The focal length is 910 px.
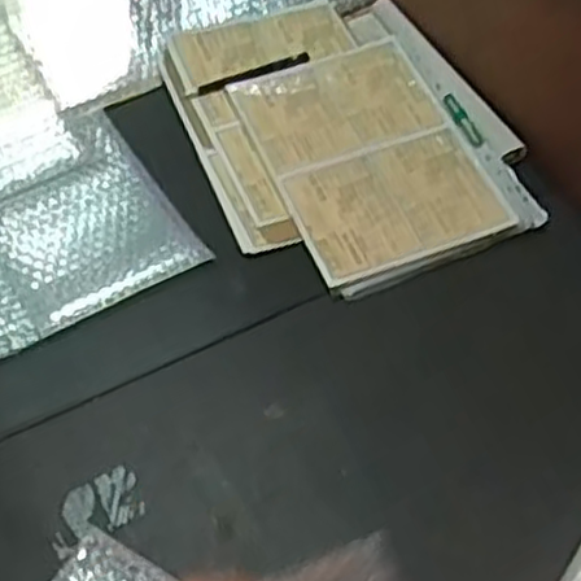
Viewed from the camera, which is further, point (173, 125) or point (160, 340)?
point (173, 125)

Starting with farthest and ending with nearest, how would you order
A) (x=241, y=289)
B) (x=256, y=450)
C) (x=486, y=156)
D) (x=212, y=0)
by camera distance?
1. (x=212, y=0)
2. (x=486, y=156)
3. (x=241, y=289)
4. (x=256, y=450)

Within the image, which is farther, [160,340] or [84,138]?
[84,138]

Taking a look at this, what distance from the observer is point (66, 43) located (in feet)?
3.355

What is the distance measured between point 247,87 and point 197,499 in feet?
1.601

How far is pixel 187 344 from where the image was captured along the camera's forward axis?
2.742 ft

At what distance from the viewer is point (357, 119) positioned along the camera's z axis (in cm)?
99.8

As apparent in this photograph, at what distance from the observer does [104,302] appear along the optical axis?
2.809ft

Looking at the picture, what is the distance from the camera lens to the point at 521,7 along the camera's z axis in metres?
0.889

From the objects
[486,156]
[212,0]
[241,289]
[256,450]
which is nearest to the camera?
[256,450]

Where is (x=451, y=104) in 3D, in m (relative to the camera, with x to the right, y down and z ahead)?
(0.179, -0.206, 1.002)

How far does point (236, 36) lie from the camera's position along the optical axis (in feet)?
3.524

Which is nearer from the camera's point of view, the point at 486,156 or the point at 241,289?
the point at 241,289

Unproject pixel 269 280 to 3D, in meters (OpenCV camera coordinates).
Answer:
(-0.020, -0.009, 0.882)

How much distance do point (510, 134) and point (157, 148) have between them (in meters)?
0.378

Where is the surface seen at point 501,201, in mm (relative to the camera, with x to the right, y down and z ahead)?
(217, -91, 925)

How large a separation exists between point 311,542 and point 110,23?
0.638 m

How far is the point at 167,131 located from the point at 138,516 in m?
0.436

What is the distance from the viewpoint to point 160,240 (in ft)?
2.922

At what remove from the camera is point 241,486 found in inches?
29.58

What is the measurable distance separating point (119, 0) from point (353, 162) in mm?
347

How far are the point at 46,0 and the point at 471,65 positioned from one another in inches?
18.73

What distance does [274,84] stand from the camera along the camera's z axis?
1031mm
